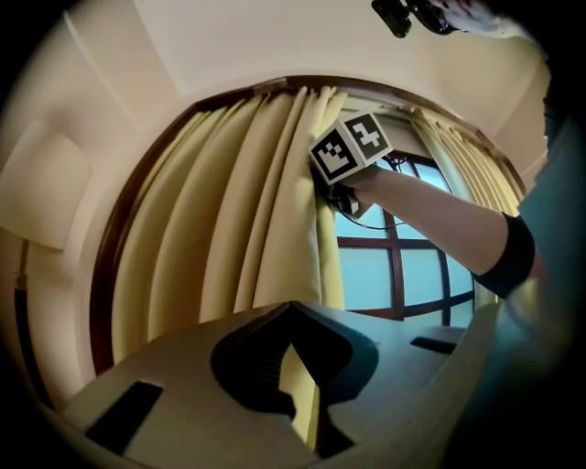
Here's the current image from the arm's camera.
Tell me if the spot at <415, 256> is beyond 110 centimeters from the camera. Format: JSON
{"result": false}

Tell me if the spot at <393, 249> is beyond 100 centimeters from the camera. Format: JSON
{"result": false}

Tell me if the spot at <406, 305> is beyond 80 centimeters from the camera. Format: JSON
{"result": false}

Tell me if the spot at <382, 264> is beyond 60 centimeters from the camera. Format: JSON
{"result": false}

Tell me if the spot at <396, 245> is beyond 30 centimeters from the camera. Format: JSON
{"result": true}

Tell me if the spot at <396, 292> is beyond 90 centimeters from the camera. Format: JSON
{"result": false}

